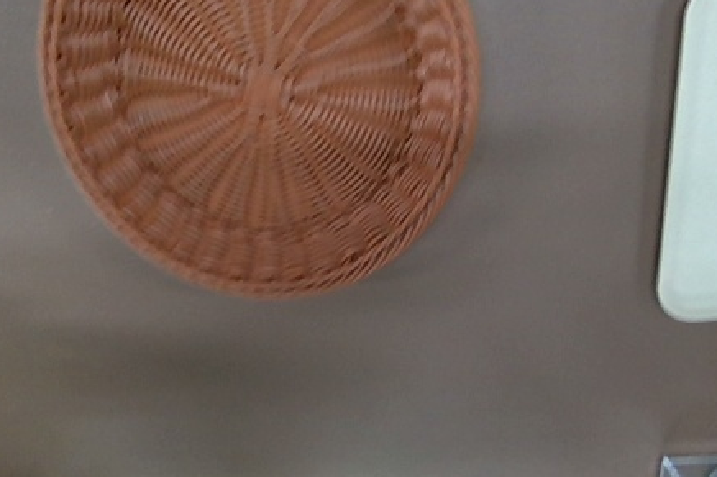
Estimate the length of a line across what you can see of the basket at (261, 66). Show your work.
Real span ~ 28.8 cm
Opposite edges: (45, 99), (476, 99)
Apparent span = 476 - 45 = 431 px
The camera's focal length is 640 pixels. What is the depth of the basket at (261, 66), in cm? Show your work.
Depth = focal length * real span / apparent span = 640 * 28.8 / 431 = 42.8 cm
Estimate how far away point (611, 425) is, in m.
0.586
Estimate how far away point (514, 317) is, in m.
0.543
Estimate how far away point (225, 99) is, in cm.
46.5
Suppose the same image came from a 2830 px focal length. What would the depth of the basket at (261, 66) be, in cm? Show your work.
Depth = focal length * real span / apparent span = 2830 * 28.8 / 431 = 189.1 cm
